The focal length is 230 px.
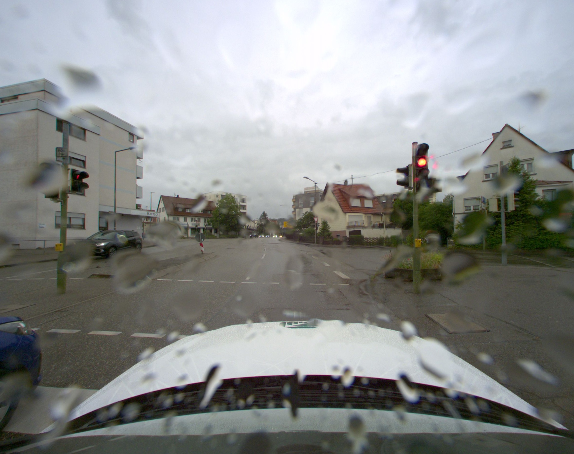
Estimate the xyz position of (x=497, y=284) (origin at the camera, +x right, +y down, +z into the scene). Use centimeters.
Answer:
(534, 143, 571)

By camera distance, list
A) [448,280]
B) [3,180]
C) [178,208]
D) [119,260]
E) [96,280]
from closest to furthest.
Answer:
[448,280]
[96,280]
[119,260]
[3,180]
[178,208]

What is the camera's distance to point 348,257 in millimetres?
13871

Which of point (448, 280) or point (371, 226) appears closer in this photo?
point (448, 280)

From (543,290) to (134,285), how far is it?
1021cm

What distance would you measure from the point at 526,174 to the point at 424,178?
20.7m

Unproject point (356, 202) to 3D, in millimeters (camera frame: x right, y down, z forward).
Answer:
(10209, -3492, 34012)

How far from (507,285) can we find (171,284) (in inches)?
350

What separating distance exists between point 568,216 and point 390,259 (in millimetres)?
19559

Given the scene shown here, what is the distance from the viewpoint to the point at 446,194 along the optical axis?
29177 millimetres

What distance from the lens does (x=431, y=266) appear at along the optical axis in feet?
21.9

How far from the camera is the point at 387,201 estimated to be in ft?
178

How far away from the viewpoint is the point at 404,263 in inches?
283

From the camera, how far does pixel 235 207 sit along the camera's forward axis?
76.9m

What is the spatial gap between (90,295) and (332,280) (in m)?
6.35

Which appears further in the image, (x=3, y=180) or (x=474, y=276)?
(x=3, y=180)

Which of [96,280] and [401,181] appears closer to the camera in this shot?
[401,181]

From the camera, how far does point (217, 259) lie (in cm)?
1498

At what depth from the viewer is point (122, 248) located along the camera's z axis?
1506 centimetres

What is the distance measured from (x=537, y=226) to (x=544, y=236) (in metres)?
0.91

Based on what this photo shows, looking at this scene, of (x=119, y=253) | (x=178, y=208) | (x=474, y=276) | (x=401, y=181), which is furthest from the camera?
(x=178, y=208)

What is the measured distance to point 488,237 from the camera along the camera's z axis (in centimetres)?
1882

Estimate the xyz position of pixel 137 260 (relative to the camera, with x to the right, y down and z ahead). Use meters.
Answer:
(-8.01, 1.79, 12.79)
